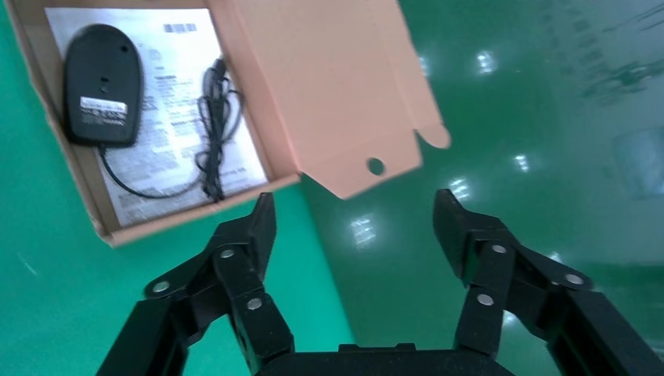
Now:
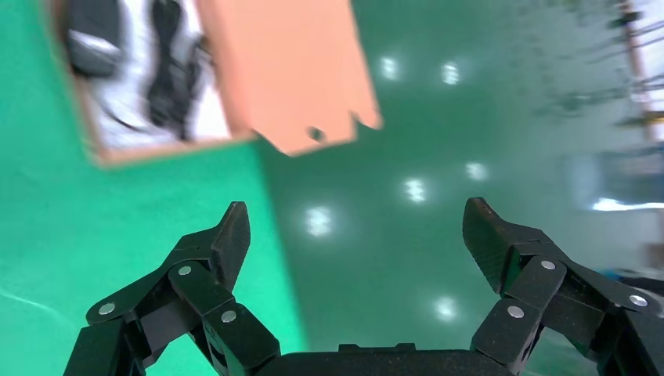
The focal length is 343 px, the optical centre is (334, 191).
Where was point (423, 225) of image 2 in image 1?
hidden
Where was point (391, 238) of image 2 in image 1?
hidden
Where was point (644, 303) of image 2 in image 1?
on the gripper
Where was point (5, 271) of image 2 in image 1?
out of view
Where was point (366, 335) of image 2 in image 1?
out of view
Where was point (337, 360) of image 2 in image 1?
on the gripper
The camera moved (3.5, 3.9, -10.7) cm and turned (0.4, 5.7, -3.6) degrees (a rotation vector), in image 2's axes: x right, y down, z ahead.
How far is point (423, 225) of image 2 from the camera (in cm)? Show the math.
Match in image 1: hidden, so can't triangulate
Depth ≈ 75.0 cm
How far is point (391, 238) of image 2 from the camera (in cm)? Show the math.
Match in image 1: hidden, so can't triangulate
Depth ≈ 67.9 cm
